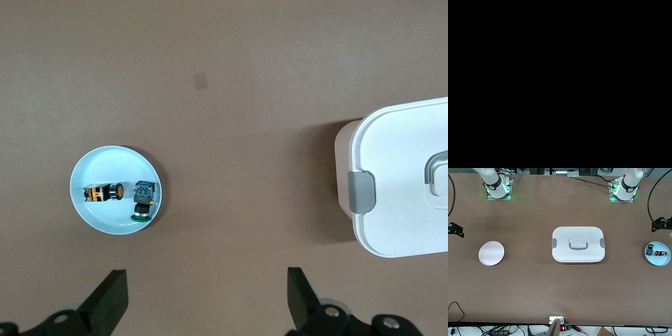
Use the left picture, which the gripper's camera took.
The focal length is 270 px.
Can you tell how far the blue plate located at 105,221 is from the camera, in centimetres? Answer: approximately 57 centimetres
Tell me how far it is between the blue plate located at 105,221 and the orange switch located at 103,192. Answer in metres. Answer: approximately 0.08 metres
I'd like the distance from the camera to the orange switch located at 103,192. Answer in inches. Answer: approximately 20 inches
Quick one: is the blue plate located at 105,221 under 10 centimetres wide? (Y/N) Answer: N
